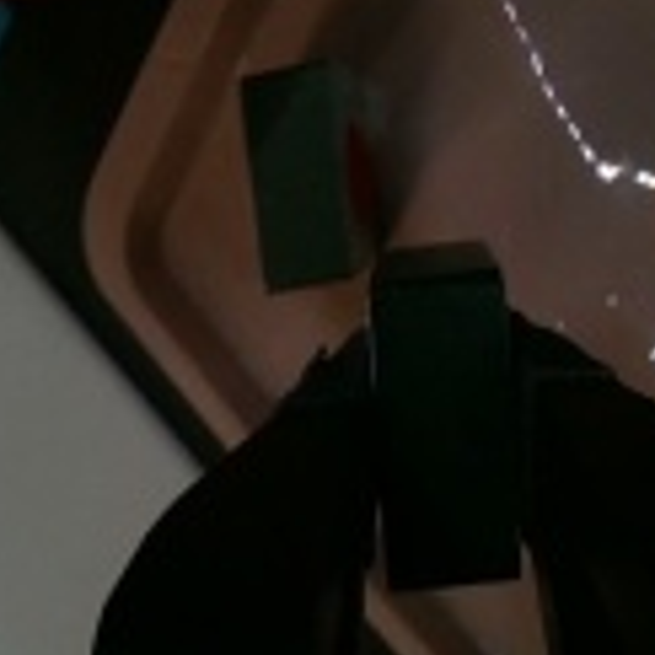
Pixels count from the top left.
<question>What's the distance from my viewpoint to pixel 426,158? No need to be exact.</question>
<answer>21 centimetres</answer>
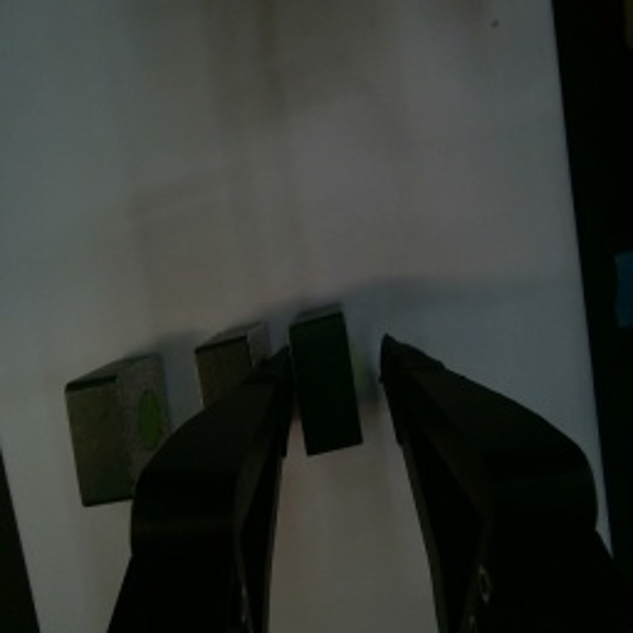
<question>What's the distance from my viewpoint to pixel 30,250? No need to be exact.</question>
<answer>18 centimetres</answer>
